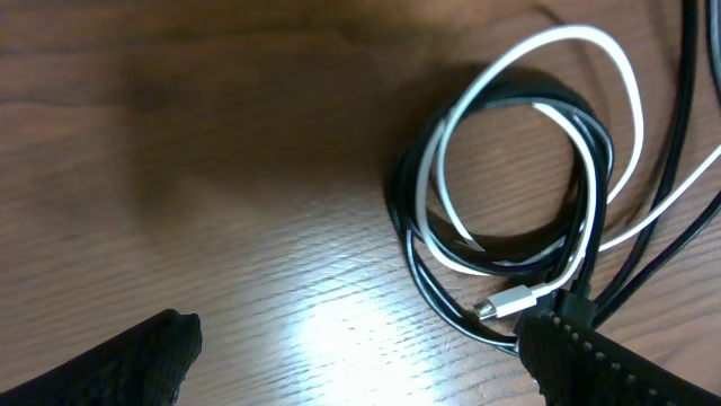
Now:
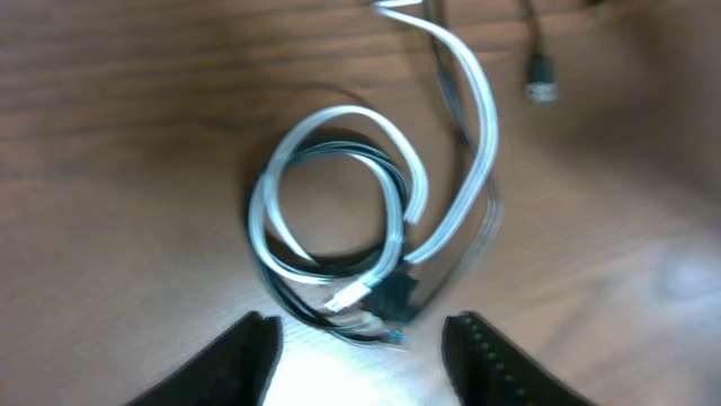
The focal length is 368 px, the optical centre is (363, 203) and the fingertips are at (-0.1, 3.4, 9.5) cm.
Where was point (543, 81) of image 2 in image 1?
out of view
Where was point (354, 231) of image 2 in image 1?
[530, 208]
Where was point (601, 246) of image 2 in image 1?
out of view
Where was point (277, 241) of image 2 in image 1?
[437, 220]
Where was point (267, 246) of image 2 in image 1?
[425, 225]
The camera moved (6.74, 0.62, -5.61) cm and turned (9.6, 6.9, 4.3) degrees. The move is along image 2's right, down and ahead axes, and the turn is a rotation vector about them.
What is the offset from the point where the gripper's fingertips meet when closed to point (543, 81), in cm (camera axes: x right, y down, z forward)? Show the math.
In image 1: out of view, so can't triangulate
Estimated depth ≈ 27.0 cm
Right of the camera ≈ 13.4 cm
Down from the camera ≈ -9.0 cm
Offset = (right, down, depth) − fingertips = (13.4, -9.0, 27.0) − (-0.1, 3.4, 9.5) = (13.5, -12.4, 17.5) cm
Is that point where the fingertips would close? no
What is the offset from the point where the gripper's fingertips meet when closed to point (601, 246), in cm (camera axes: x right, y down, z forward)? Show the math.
In image 1: out of view, so can't triangulate
Estimated depth ≈ 28.2 cm
Right of the camera ≈ 18.4 cm
Down from the camera ≈ 3.3 cm
Offset = (right, down, depth) − fingertips = (18.4, 3.3, 28.2) − (-0.1, 3.4, 9.5) = (18.5, -0.1, 18.7) cm
Is that point where the fingertips would close? no
